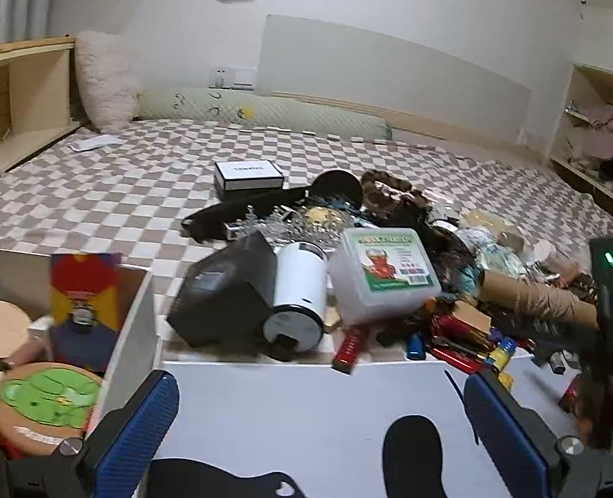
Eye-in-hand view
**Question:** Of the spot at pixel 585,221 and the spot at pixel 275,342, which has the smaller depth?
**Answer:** the spot at pixel 275,342

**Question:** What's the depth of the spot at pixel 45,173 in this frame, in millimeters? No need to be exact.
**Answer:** 581 millimetres

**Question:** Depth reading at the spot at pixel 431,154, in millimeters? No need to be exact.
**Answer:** 1104 millimetres

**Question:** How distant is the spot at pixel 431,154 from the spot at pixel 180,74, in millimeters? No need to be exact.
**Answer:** 947 millimetres

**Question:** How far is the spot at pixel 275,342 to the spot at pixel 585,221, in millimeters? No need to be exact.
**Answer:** 1140 millimetres

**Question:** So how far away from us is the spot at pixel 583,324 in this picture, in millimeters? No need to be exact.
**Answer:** 196 millimetres

